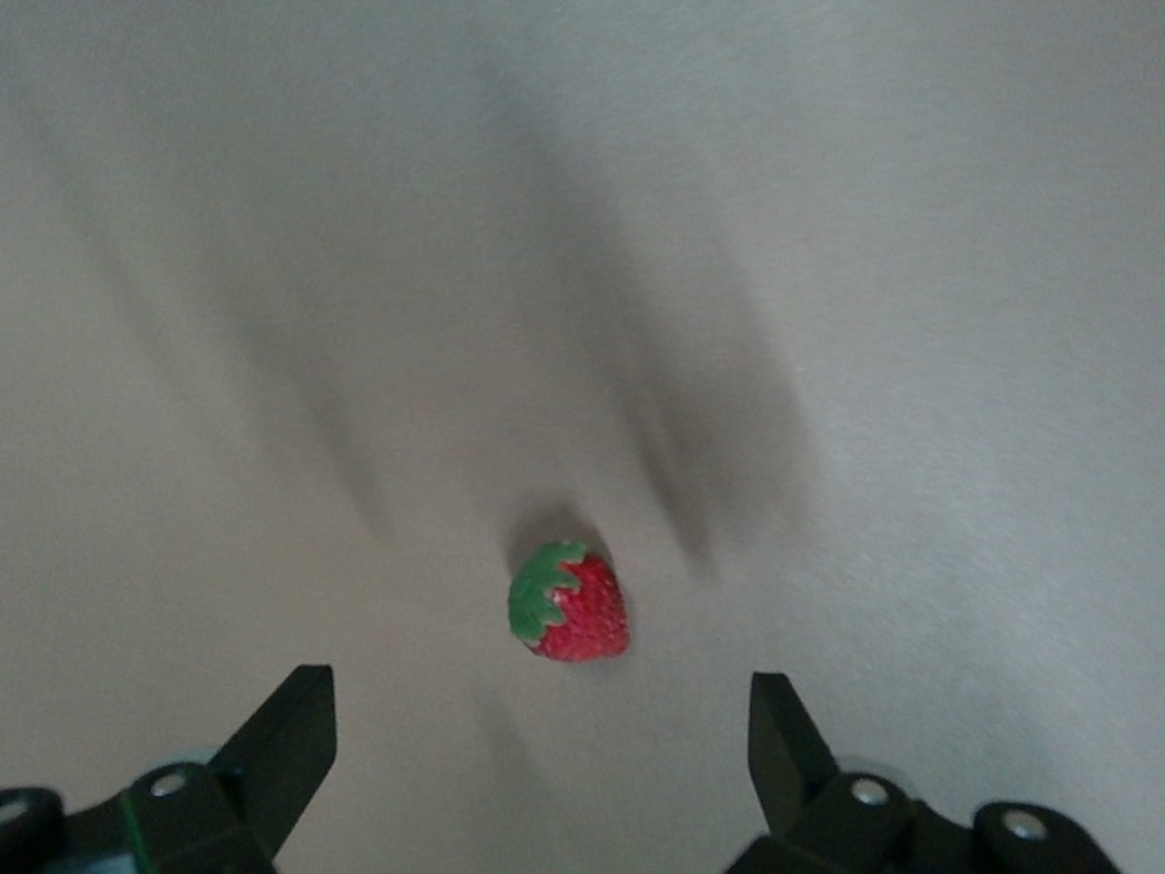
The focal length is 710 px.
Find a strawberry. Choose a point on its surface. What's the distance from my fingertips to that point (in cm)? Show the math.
Where the fingertips would meet: pixel (544, 711), depth: about 16.4 cm
Strawberry: pixel (568, 614), depth: about 18.1 cm
Ahead = object depth - fingertip depth = 18.1 - 16.4 = 1.7 cm
Right of the fingertips: about 0.5 cm
Down from the fingertips: about -1.9 cm
Distance = sqrt(ahead^2 + right^2 + down^2) = sqrt(1.7^2 + 0.5^2 + (-1.9)^2) = 2.6 cm
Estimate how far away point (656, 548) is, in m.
0.193
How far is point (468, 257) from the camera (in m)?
0.187
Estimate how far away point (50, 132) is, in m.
0.204
